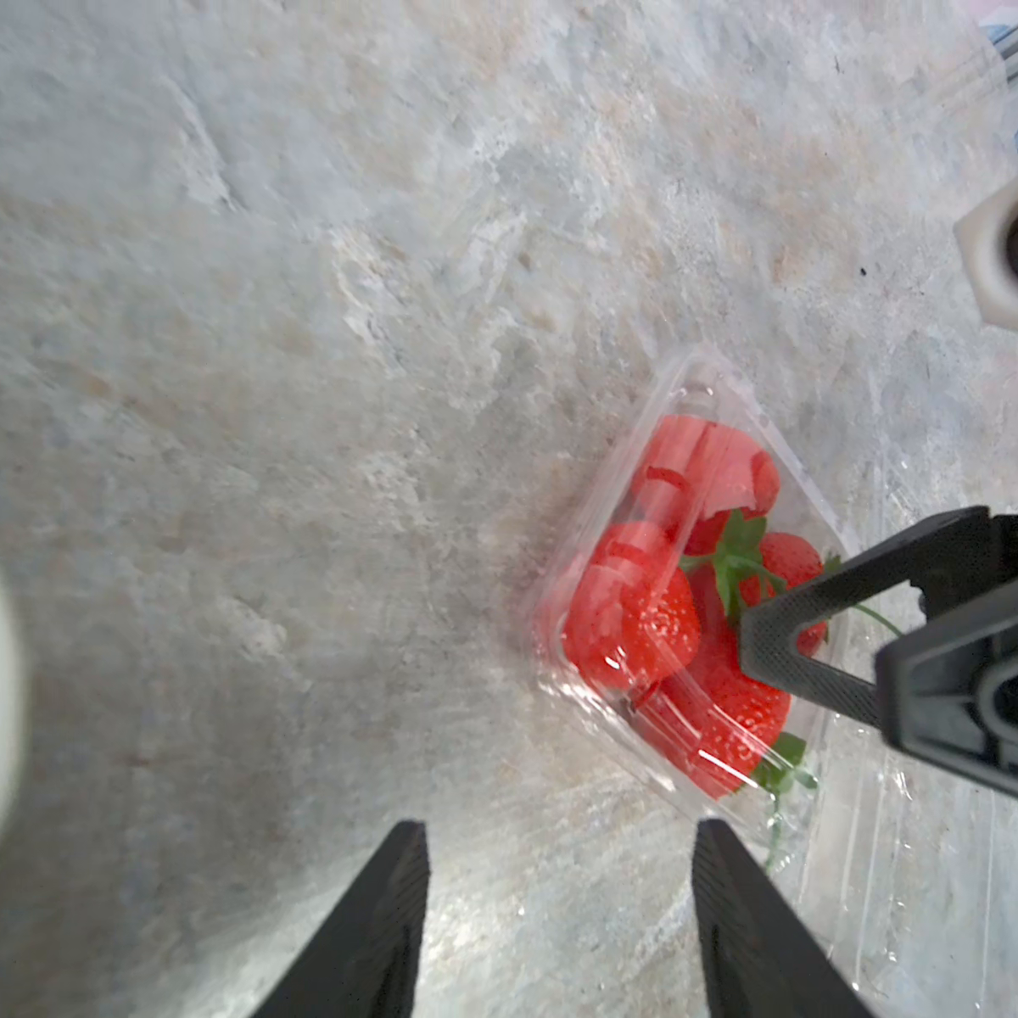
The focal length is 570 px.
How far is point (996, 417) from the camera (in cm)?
38.9
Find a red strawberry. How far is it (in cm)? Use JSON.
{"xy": [629, 623], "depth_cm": 13.8}
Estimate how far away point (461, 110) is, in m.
0.16
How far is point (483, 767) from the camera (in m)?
0.14
